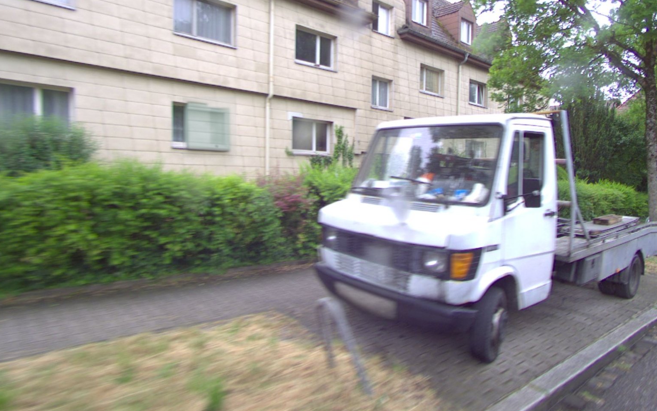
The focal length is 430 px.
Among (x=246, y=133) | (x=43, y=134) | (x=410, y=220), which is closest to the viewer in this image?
(x=410, y=220)

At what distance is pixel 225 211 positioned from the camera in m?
5.80

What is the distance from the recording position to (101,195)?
4.87m

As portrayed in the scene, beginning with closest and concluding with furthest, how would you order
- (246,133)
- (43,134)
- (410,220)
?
(410,220)
(43,134)
(246,133)

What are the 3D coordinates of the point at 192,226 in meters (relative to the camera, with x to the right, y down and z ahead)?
(-1.70, 0.25, 5.41)

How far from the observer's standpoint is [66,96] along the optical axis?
9.40 m

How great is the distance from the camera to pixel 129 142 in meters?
9.86

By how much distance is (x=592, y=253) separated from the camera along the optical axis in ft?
15.2

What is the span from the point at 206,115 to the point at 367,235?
8901 millimetres

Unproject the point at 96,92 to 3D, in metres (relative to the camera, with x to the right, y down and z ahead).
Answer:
(-5.07, -2.38, 9.38)

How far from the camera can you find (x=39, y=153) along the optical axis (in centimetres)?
721

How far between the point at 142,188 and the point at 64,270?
120 cm

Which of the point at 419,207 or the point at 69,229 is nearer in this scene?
the point at 419,207

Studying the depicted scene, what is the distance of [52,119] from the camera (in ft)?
24.9

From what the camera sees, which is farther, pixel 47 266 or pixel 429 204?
pixel 47 266

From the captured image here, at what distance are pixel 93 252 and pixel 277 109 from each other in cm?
824

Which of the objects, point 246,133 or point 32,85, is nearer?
point 32,85

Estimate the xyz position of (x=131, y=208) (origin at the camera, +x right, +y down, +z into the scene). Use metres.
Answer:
(-2.30, 0.03, 5.05)

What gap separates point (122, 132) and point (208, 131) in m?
2.35

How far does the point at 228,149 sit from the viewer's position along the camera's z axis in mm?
11417

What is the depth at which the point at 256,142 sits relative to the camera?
12.0 meters

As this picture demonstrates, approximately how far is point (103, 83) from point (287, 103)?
4.90 m

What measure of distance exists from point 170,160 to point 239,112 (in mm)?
2267
